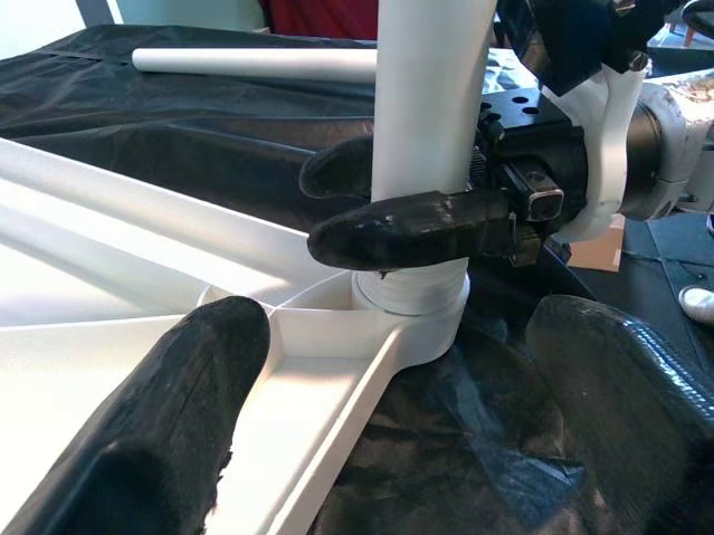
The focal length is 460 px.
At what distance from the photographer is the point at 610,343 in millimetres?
73

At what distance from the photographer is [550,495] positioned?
19.6 centimetres

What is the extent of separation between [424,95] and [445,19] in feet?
0.08

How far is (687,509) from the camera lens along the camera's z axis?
6.3cm

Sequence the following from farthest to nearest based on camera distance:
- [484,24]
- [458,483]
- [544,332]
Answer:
[458,483], [484,24], [544,332]

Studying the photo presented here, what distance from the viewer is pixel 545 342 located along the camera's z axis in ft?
0.32

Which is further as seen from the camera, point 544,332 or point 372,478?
point 372,478

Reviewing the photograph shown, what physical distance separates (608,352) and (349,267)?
0.10 m

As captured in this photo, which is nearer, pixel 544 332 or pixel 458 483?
pixel 544 332

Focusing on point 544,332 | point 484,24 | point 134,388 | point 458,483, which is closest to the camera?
point 134,388

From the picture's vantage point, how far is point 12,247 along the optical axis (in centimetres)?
29.9

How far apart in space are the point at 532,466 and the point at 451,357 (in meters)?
0.07

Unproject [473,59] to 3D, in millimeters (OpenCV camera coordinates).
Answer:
(38, -68, 148)

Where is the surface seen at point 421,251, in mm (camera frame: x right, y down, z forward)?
(23, -5, 158)

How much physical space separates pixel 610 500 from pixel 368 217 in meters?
0.11

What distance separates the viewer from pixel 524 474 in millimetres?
203

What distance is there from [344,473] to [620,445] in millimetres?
156

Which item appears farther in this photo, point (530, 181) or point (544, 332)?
point (530, 181)

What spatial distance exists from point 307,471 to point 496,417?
100 mm

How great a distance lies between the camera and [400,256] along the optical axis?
158 mm

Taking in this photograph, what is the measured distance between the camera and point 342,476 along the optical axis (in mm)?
204

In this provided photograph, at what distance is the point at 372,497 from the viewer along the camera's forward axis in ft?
0.64

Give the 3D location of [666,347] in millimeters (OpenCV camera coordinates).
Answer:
(48, 12, 69)
